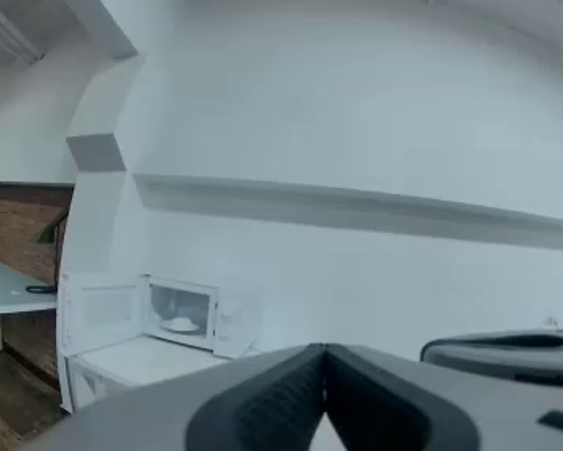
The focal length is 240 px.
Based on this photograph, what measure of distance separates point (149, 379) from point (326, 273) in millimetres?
821

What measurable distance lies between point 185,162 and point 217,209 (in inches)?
11.12

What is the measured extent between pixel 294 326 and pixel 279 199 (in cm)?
62.7

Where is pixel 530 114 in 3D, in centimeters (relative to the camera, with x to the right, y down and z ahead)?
(147.4, -69.8, 91.9)

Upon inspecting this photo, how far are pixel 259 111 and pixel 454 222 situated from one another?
45.91 inches

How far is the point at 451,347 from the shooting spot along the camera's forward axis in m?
0.101

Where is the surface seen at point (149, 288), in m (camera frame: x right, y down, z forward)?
(-0.542, 0.251, 0.947)

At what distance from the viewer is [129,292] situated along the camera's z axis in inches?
33.39

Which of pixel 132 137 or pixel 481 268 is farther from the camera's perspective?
pixel 132 137

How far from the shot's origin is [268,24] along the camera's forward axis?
1.272m

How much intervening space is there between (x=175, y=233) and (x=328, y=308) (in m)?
0.878

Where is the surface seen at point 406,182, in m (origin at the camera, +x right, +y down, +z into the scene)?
(0.557, -0.199, 0.981)

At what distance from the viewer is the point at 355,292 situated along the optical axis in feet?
3.570

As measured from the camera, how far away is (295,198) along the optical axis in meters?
1.219

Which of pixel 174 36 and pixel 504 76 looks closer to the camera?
pixel 504 76

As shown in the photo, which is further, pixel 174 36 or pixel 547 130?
pixel 174 36

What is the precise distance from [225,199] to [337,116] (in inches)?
27.85

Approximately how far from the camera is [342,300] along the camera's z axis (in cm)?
109.0

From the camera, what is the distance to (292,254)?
3.833ft

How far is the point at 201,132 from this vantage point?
1185 mm

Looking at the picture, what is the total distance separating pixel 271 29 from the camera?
4.133 feet
